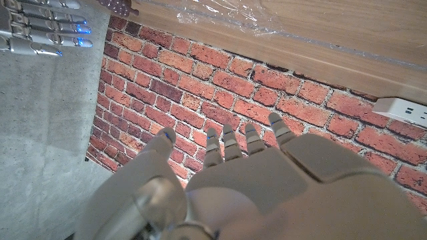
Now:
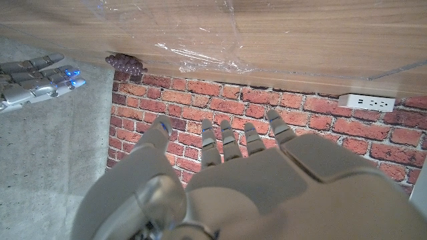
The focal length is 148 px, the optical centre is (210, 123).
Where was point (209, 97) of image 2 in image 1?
[214, 68]
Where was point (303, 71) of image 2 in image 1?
[353, 46]
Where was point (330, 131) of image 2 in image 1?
[352, 139]
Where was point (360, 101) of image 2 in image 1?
[408, 110]
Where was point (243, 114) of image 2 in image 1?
[251, 97]
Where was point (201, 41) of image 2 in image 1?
out of view
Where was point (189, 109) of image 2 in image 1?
[188, 79]
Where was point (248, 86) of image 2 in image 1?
[264, 63]
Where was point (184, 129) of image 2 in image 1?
[179, 101]
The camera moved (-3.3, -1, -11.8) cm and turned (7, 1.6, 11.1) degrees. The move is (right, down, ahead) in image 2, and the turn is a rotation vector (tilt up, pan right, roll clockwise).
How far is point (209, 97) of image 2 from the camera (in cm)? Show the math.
Match in image 1: (214, 68)
Lens distortion: small
With the camera's turn undone = (214, 68) rotated by (-7, -1.6, -11.1) degrees = (201, 88)
Shift in y = 88 - 97 = -9 px, too small to triangulate
Depth by eye ≈ 78.9 cm
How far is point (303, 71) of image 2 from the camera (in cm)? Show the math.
Match in image 1: (353, 46)
Lens distortion: small, but non-square pixels can throw off triangulation
Depth by eye ≈ 41.8 cm
